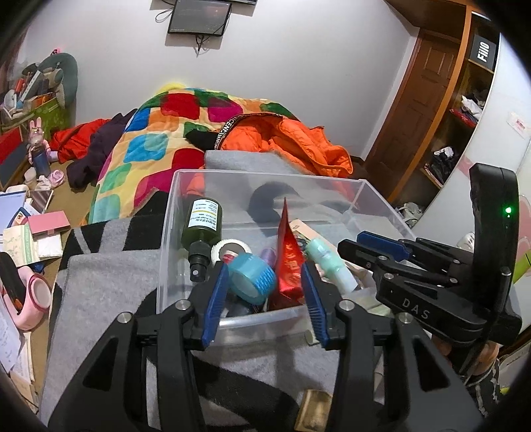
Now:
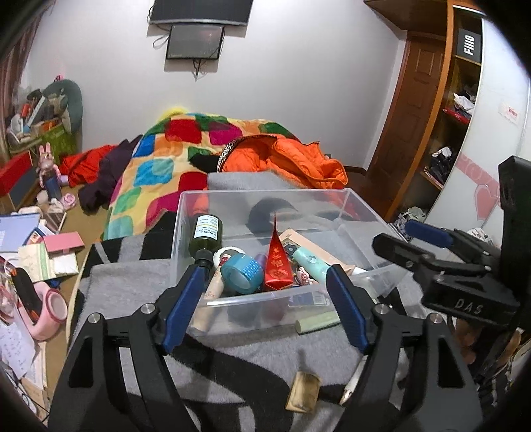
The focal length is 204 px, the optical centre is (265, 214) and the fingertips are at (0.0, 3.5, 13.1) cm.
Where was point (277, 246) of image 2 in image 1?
[290, 242]
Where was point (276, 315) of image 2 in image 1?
[285, 323]
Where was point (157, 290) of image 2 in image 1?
[143, 289]
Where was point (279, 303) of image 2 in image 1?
[291, 310]
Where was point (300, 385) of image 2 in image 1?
[312, 404]
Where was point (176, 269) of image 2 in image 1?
[167, 263]
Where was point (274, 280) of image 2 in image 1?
[290, 288]
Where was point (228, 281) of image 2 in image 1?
[232, 285]
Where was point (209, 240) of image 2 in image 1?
[207, 231]
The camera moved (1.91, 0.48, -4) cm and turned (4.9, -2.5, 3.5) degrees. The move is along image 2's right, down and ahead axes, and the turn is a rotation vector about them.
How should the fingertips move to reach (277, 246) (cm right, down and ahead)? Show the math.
Match in image 1: (290, 242)
Lens distortion: small
With the camera's turn undone = (290, 242) rotated by (-4.9, 2.5, -3.5) degrees = (302, 258)
Shift in x = 302 - 277 = 25 px
Pixels from centre = 302 - 265 = 37 px
Depth = (focal length * move right - pixels from centre * move ahead) / shift = (204 * 1.91 - 37 * (-4)) / 25 = (389.64 - (-148)) / 25 = 537.64 / 25 = 21.5 cm
Right of the camera = (x - centre x) * depth / focal length = (277 - 265) * 21.5 / 204 = 1.3 cm
Down from the camera = (y - centre y) * depth / focal length = (246 - 214) * 21.5 / 204 = 3.4 cm
From the fingertips = (right, down, depth) - fingertips = (1.3, 3.4, 21.5) - (0.0, 3.5, 13.1) = (1.3, -0.1, 8.4) cm
Would the fingertips close on that exact spot? no
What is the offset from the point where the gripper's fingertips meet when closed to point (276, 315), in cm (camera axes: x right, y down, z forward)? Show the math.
Match in image 1: (285, 323)
Lens distortion: too large to triangulate
Depth by eye ≈ 16.5 cm
Right of the camera ≈ 0.9 cm
Down from the camera ≈ 8.9 cm
From the fingertips = (right, down, depth) - fingertips = (0.9, 8.9, 16.5) - (0.0, 3.5, 13.1) = (0.9, 5.4, 3.4) cm
Would the fingertips close on that exact spot? no
